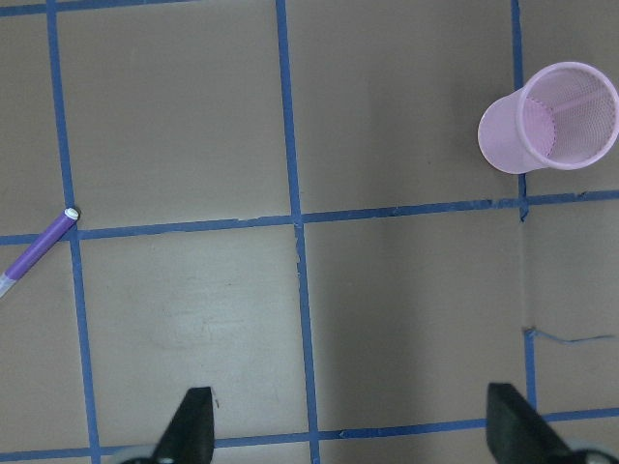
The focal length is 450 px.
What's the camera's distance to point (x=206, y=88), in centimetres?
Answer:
47.1
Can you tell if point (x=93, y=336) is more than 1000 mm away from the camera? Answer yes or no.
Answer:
no
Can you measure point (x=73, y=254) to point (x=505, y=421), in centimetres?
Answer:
46.8
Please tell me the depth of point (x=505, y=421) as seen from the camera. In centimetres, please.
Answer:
13.1
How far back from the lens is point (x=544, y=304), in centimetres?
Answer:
48.3
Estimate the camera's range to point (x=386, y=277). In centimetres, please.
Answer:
48.2
